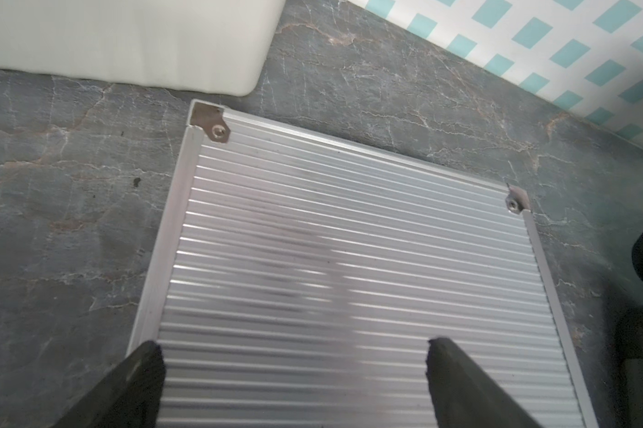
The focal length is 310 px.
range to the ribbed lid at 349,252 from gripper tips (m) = 0.06
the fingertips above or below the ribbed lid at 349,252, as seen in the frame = below
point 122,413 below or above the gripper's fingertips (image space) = below
